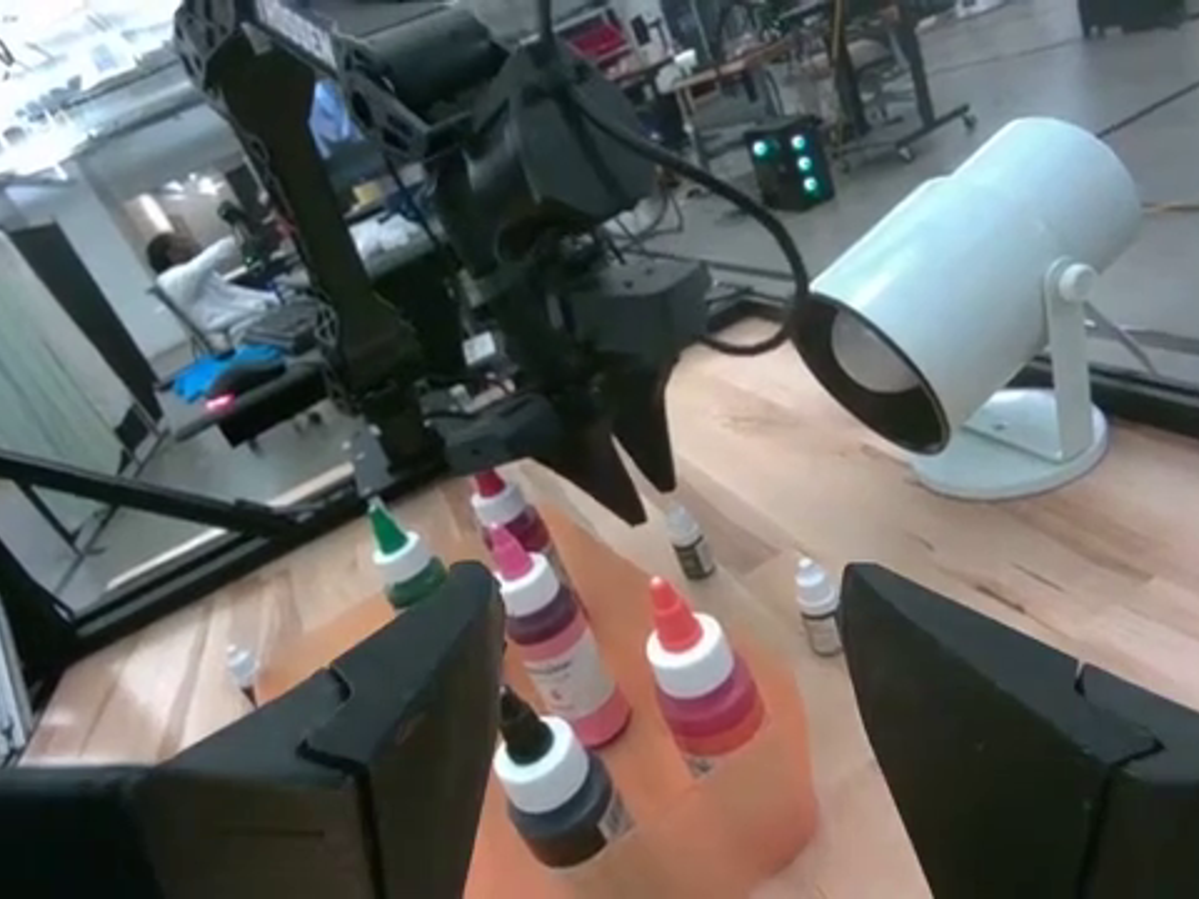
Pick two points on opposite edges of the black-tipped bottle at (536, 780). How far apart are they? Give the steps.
Real span ≈ 2.8 cm
Edges: (507, 799), (583, 751)
Span in the image = sqrt((583 - 507)^2 + (799 - 751)^2) = 90 px
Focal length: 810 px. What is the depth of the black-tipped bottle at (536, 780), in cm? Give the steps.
Distance = focal length * real span / span in the image = 810 * 2.8 / 90 = 25.2 cm
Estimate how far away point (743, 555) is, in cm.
47.8
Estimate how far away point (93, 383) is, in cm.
416.7
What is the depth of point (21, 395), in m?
3.785
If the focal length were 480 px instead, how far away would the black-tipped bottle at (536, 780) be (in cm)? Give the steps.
Distance = focal length * real span / span in the image = 480 * 2.8 / 90 = 14.9 cm
